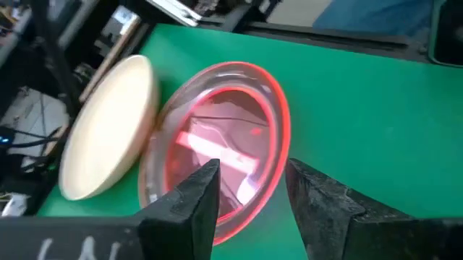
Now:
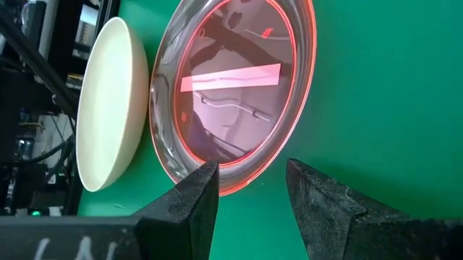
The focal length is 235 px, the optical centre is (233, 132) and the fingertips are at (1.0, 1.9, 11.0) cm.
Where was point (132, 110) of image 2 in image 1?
[134, 144]
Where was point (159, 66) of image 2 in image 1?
[165, 122]
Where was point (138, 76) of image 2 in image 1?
[147, 115]
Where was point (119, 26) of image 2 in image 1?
[142, 63]
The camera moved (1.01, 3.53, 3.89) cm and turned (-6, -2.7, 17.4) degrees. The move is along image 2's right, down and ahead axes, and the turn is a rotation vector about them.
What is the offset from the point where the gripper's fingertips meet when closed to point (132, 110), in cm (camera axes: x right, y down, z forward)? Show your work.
Same point in image 1: (134, 144)
Lens distortion: small
With the camera's turn undone = (134, 144) rotated by (6, 2.7, -17.4) degrees = (151, 146)
Shift in y = 146 − 110 = 36 px
Pixels from centre = 146 − 132 = 14 px
Depth = (focal length × move down − pixels from centre × move ahead) / shift = (235 × 3.53 − 14 × 3.89) / 36 = (829.55 − 54.46) / 36 = 775.09 / 36 = 21.5 cm
Right of the camera = (x − centre x) × depth / focal length = (132 − 233) × 21.5 / 235 = -9.2 cm
Down from the camera = (y − centre y) × depth / focal length = (110 − 132) × 21.5 / 235 = -2.0 cm
Offset = (right, down, depth) − fingertips = (-9.2, -2.0, 21.5) − (1.0, 1.9, 11.0) = (-10.2, -3.9, 10.5) cm
Would closing now pinch that exact spot? no
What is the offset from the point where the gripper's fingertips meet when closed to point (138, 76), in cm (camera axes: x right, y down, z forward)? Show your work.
Same point in image 1: (147, 115)
Lens distortion: small
With the camera's turn undone = (147, 115) rotated by (6, 2.7, -17.4) degrees = (154, 116)
Shift in y = 116 − 76 = 40 px
Pixels from centre = 116 − 132 = -16 px
Depth = (focal length × move down − pixels from centre × move ahead) / shift = (235 × 3.53 − (-16) × 3.89) / 40 = (829.55 − (-62.24)) / 40 = 891.79 / 40 = 22.3 cm
Right of the camera = (x − centre x) × depth / focal length = (138 − 233) × 22.3 / 235 = -9.0 cm
Down from the camera = (y − centre y) × depth / focal length = (76 − 132) × 22.3 / 235 = -5.3 cm
Offset = (right, down, depth) − fingertips = (-9.0, -5.3, 22.3) − (1.0, 1.9, 11.0) = (-10.0, -7.2, 11.3) cm
Would closing now pinch that exact spot? no
